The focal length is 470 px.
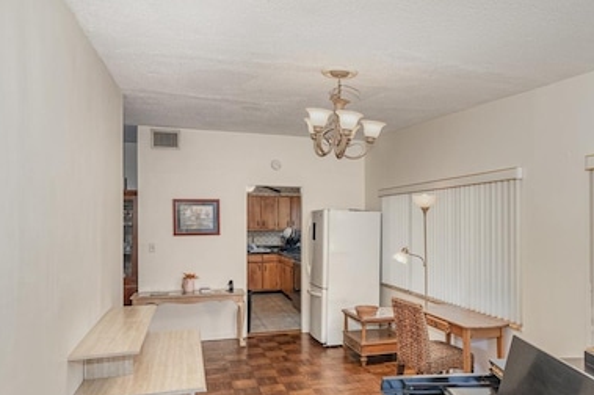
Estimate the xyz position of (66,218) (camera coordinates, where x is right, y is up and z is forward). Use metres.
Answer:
(-1.00, -0.10, 2.18)

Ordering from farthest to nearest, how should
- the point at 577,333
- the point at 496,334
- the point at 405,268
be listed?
the point at 405,268 > the point at 496,334 > the point at 577,333

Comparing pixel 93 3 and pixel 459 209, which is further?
pixel 459 209

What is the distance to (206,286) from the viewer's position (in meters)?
5.73

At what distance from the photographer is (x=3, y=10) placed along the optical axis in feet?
5.03

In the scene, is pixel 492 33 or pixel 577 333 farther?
pixel 577 333

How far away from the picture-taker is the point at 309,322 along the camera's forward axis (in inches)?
237

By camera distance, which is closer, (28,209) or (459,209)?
(28,209)

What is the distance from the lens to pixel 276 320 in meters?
6.84

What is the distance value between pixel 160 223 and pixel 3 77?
14.1 ft

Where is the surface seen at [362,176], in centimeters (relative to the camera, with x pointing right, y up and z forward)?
(91, 27, 633)

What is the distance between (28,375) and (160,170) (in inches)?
167

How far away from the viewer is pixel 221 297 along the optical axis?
17.7 ft

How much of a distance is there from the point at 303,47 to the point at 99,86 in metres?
1.28

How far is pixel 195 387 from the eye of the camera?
2.12 m

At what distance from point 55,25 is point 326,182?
4.33m

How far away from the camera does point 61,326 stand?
6.72 feet

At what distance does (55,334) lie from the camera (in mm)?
1942

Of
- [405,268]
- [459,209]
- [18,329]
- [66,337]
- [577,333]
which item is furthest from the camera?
[405,268]

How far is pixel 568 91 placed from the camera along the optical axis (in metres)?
3.11

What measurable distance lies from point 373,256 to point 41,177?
422cm

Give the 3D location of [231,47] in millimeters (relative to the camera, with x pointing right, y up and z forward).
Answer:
(-354, 830, 2814)

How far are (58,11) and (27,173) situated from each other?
0.85 metres
